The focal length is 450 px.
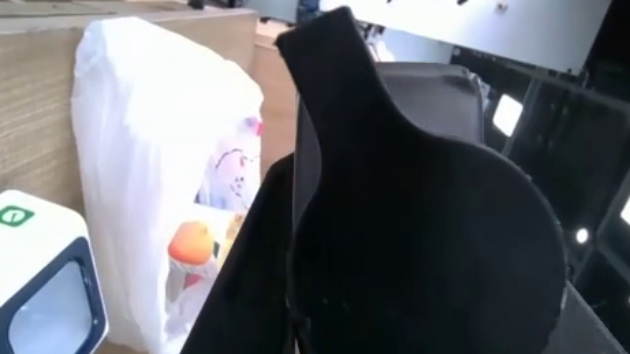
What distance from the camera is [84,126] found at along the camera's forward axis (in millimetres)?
346

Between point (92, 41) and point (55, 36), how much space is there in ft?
0.097

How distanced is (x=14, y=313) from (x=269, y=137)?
2.278 ft

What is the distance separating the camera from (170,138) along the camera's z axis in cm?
33.4

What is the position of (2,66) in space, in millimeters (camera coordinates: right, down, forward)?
(-179, -63, 265)

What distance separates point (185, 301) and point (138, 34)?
1.081 feet

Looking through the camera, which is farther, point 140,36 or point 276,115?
point 276,115

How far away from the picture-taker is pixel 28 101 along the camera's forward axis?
29.4 centimetres

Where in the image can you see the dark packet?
[443,263]

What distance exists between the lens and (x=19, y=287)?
0.236m

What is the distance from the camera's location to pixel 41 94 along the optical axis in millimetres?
307

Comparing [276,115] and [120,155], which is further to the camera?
[276,115]

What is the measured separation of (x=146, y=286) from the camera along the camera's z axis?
14.49 inches

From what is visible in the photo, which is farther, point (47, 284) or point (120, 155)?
point (120, 155)

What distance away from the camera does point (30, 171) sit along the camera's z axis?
1.018 feet

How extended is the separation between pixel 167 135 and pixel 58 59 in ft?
0.286

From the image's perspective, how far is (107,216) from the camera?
0.359 m

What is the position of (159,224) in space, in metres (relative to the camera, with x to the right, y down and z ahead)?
(-0.119, 0.037, 0.350)
